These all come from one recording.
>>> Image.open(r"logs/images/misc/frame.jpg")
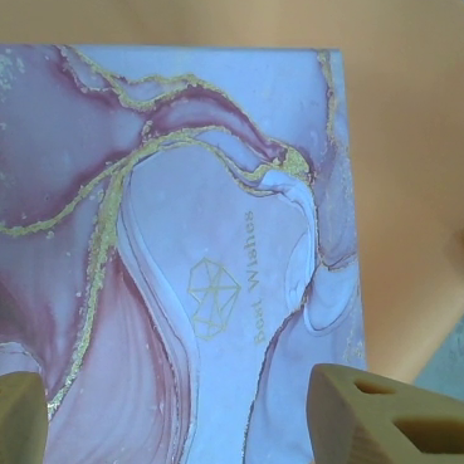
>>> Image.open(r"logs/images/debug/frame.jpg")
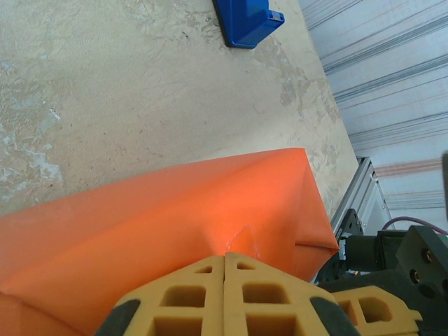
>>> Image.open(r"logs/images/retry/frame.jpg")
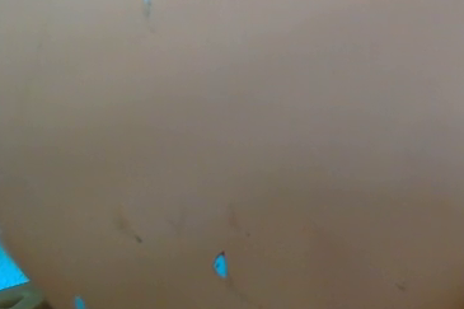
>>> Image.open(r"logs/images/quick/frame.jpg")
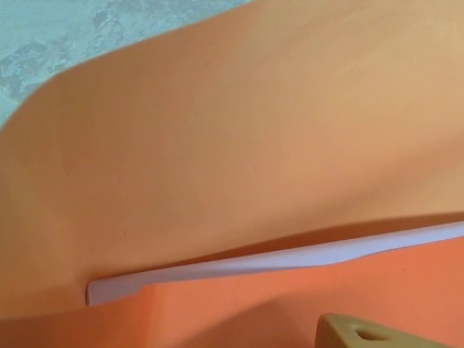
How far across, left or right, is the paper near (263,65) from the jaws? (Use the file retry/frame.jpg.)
4mm to the left
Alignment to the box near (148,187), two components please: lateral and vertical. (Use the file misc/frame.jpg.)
6mm to the left and 20mm up
